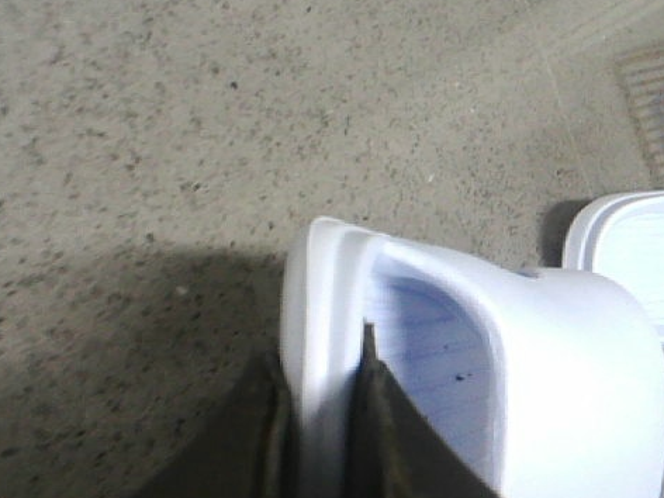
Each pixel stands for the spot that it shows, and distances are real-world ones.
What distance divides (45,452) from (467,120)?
10.35 inches

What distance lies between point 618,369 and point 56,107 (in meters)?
0.169

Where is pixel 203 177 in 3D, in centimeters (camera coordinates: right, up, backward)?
(-4.2, 2.3, -22.6)

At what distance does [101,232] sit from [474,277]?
0.343 ft

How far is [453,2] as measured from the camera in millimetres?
390

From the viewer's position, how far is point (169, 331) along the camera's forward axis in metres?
0.199

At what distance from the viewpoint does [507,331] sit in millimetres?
157

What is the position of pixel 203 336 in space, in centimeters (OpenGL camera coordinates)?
(-3.8, -2.6, -20.6)

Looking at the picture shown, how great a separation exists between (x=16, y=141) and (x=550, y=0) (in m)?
0.413

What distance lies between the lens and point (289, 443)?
0.108 metres

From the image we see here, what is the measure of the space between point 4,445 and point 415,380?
0.097 meters

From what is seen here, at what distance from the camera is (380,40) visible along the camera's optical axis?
0.326 metres

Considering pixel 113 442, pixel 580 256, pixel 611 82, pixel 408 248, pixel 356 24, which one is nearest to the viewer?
pixel 408 248

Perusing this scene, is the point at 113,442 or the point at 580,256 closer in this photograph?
the point at 113,442

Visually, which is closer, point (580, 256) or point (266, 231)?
point (266, 231)

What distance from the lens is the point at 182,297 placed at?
205 millimetres

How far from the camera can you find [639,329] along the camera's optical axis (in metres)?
0.194

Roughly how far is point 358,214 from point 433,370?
4.55 inches

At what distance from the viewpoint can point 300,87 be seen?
274 millimetres

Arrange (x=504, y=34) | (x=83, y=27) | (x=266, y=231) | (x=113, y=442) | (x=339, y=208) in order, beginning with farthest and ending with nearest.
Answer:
(x=504, y=34) > (x=339, y=208) > (x=266, y=231) > (x=83, y=27) > (x=113, y=442)

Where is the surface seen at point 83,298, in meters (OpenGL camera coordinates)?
(-0.067, -0.013, -0.185)

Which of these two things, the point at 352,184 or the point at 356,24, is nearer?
the point at 352,184

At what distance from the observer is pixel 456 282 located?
0.512 feet
